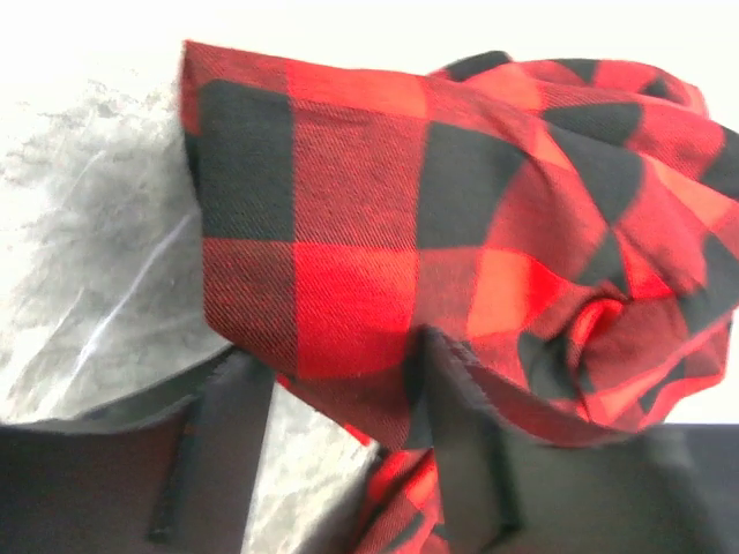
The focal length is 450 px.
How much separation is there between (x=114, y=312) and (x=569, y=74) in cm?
18.3

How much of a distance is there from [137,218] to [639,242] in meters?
0.16

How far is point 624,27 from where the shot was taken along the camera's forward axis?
0.837ft

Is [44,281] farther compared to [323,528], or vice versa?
[323,528]

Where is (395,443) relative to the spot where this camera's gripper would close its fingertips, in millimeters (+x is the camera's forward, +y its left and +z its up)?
(-9, -15, -33)

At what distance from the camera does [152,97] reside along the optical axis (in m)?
0.12

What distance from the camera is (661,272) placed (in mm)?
156

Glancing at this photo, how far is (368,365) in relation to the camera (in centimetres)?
12.5

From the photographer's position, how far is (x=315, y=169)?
11.0 centimetres

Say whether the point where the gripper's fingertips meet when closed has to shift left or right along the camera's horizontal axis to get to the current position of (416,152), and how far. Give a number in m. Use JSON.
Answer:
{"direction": "right", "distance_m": 0.019}

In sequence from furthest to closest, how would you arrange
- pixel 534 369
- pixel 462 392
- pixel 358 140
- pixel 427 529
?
pixel 427 529 → pixel 534 369 → pixel 358 140 → pixel 462 392

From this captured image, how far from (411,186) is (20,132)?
0.10 m

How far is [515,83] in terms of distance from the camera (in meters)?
0.16

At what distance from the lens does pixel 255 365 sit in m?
0.12

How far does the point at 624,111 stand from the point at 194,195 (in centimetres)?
14.7

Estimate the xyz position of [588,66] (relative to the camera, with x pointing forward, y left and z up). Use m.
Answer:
(0.180, -0.089, 0.086)

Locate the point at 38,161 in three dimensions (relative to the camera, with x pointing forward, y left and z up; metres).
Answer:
(0.109, 0.080, 0.029)

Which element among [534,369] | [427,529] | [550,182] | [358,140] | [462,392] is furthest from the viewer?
[427,529]

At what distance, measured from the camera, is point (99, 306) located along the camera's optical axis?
5.00 inches

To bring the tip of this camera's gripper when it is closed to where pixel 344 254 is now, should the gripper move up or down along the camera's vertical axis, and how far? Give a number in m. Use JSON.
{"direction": "up", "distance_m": 0.024}

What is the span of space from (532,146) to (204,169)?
0.09m

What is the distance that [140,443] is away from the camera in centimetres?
6.2

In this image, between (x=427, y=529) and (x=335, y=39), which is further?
(x=427, y=529)

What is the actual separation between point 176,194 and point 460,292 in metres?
0.09

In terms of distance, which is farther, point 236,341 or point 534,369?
point 534,369

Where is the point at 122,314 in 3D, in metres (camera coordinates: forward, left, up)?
(0.131, 0.072, -0.010)

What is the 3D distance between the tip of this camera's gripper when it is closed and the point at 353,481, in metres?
0.11
